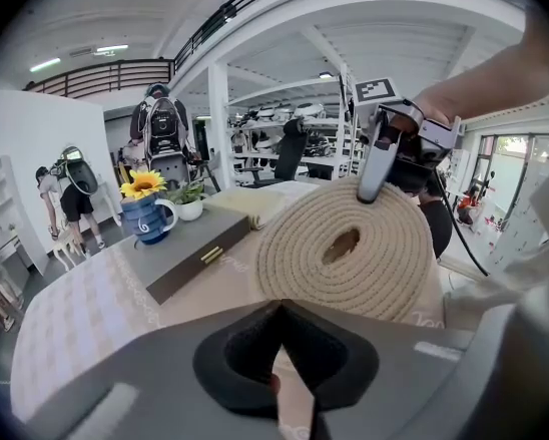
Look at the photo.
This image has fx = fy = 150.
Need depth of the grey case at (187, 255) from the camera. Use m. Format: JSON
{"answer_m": 0.218}
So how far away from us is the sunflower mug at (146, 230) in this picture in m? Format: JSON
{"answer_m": 0.221}
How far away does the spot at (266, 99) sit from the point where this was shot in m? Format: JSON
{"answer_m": 1.825}
